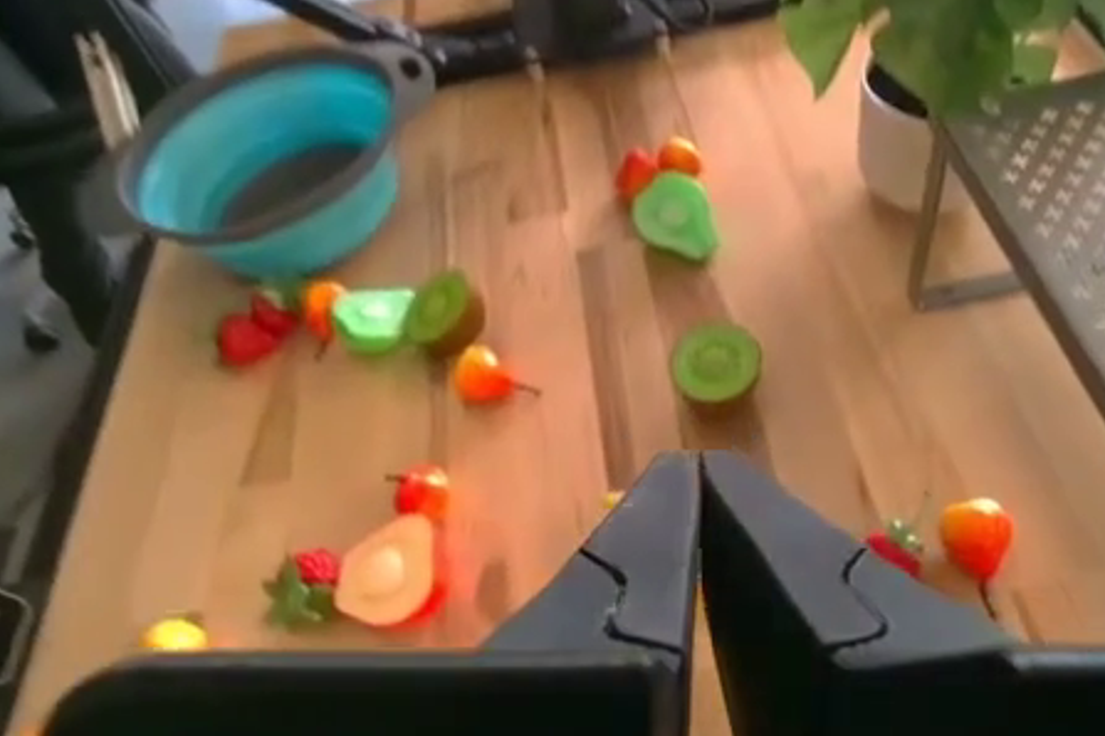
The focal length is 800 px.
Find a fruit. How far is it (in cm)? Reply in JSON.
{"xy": [676, 228], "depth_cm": 50.9}
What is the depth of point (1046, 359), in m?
0.43
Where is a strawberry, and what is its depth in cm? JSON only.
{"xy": [312, 561], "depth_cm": 39.6}
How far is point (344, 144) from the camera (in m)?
0.62
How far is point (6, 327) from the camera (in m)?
1.84
